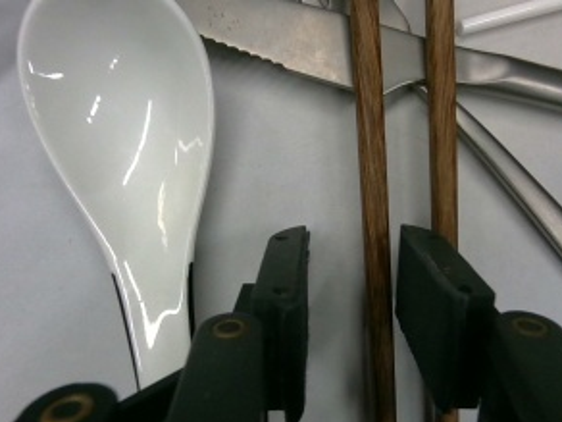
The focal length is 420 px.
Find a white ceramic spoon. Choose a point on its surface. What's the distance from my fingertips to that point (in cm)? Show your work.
Where the fingertips would meet: pixel (354, 259), depth ≈ 11.4 cm
White ceramic spoon: pixel (118, 145), depth ≈ 10.3 cm
Ahead = object depth − fingertip depth = 10.3 − 11.4 = -1.1 cm
Right of the fingertips ≈ -5.9 cm
Down from the fingertips ≈ -2.9 cm
Total distance = √(ahead² + right² + down²) = √((-1.1)² + (-5.9)² + (-2.9)²) = 6.7 cm
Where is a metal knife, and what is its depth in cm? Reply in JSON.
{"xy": [297, 33], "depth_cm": 11.0}
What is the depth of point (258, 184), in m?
0.11
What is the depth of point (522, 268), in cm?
11.9
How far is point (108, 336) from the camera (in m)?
0.11
